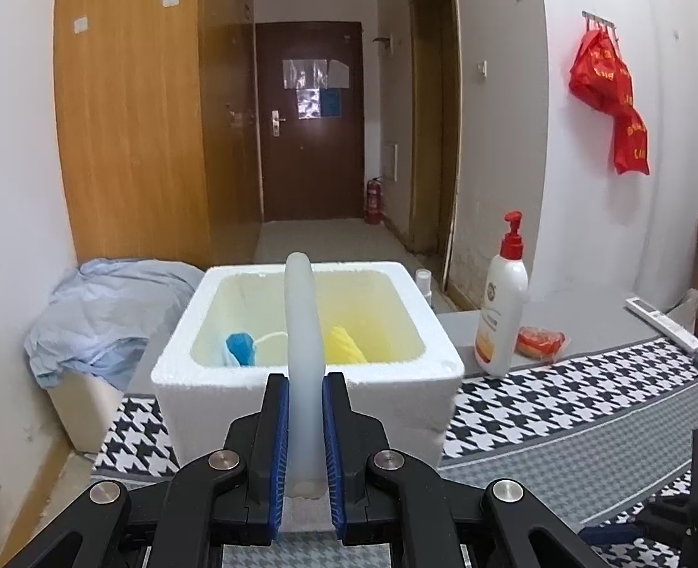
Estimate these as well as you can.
Quick one: point column 189, row 561 or point column 485, row 175, which is farther out from the camera?
(A) point column 189, row 561
(B) point column 485, row 175
Answer: (B) point column 485, row 175
Tell me the distance from the viewpoint to point column 165, row 171.
(A) 6.8 ft
(B) 4.0 ft
Answer: (B) 4.0 ft
Can you tell if point column 35, row 216 is closer to the camera than point column 141, row 219?
(A) No
(B) Yes
Answer: (B) Yes
